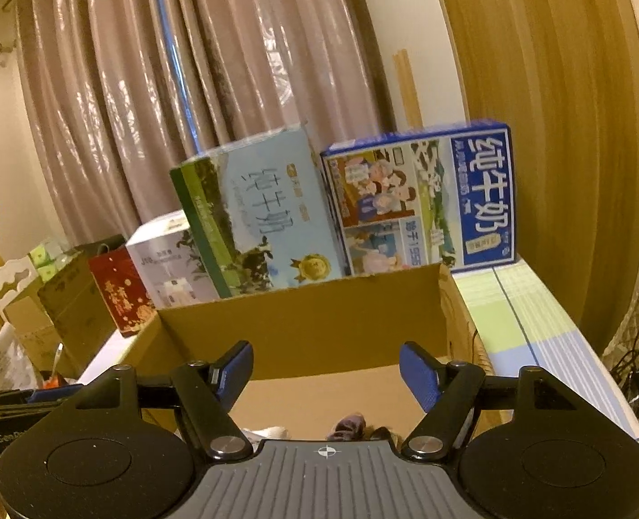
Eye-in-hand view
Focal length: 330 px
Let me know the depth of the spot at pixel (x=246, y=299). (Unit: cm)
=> 35.3 cm, roughly.
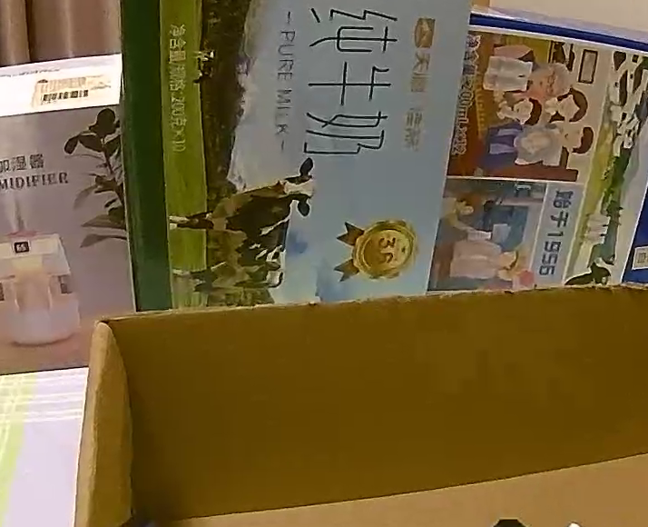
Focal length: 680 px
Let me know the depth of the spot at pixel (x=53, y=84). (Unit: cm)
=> 37.7 cm, roughly.
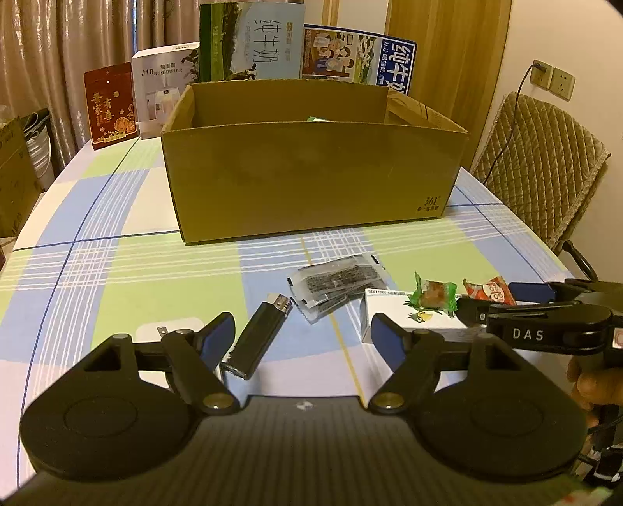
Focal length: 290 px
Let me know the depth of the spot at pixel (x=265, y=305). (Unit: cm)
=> 24.1 cm, roughly.
